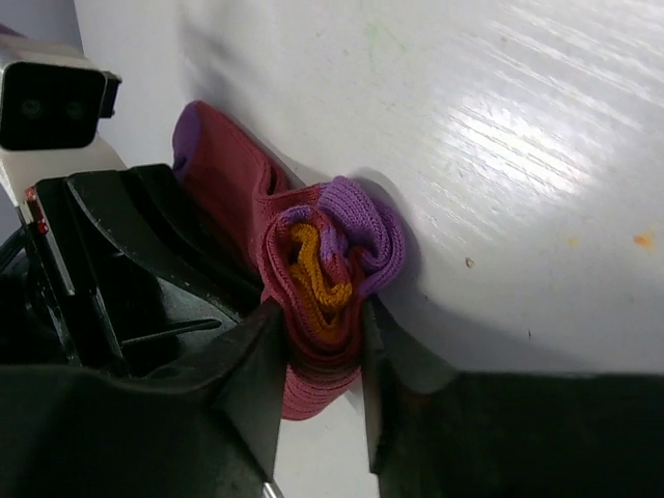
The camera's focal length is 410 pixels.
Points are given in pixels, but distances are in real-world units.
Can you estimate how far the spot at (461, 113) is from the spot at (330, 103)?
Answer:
55 mm
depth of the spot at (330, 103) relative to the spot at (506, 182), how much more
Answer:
44 mm
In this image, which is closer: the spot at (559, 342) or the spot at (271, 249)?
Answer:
the spot at (559, 342)
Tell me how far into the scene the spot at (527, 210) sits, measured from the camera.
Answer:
99 mm
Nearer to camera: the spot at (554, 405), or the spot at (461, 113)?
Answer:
the spot at (554, 405)
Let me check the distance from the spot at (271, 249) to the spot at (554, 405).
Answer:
109 mm
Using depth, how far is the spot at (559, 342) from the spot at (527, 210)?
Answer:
34 mm
